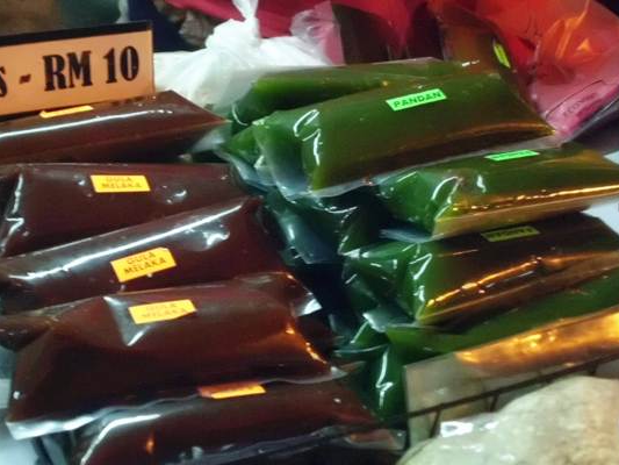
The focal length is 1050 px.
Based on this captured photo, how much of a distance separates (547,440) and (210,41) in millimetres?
604

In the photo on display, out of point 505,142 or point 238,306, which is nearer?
point 238,306

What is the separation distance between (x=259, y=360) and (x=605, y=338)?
0.74ft

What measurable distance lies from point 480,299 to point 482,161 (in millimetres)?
109

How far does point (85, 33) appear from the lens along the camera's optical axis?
2.72ft

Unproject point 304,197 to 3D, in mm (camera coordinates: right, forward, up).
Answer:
(-3, 743, 25)

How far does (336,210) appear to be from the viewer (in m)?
0.74

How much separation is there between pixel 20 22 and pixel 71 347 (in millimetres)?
655

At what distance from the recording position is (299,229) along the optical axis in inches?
30.9

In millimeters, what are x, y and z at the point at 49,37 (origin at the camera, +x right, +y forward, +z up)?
(-204, 818, 153)

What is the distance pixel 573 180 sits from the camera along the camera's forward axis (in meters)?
0.73

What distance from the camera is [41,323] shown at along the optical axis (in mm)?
615

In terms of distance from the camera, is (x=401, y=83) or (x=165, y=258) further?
(x=401, y=83)

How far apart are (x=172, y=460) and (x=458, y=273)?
0.22 m

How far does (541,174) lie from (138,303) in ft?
0.95

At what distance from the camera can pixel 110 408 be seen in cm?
60

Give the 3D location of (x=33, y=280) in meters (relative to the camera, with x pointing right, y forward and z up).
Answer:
(-0.18, 0.66, -0.03)

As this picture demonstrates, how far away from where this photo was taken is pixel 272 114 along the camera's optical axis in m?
0.80

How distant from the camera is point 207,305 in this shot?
644 millimetres

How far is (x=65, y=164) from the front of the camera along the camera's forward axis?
76cm

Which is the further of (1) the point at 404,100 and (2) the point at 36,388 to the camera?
(1) the point at 404,100
